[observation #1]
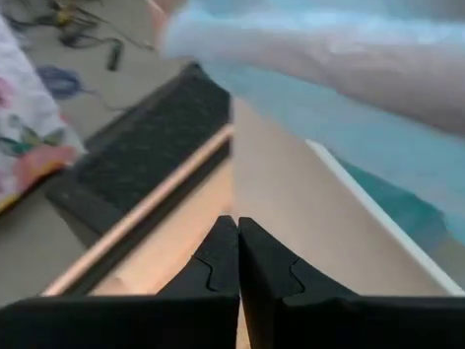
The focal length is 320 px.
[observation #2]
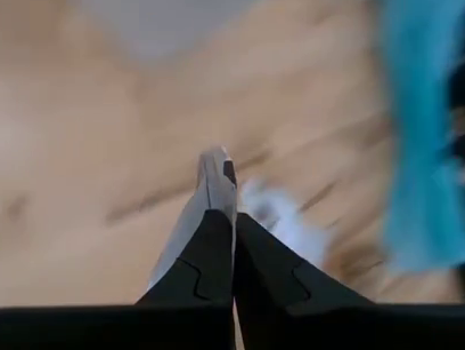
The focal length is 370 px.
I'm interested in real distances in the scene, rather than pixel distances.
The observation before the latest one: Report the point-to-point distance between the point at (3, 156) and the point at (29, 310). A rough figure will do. 50 inches
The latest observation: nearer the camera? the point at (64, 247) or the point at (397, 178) the point at (64, 247)
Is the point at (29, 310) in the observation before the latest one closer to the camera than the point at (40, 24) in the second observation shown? yes
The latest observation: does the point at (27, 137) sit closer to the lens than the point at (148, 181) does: yes
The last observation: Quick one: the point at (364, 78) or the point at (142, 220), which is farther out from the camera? the point at (364, 78)
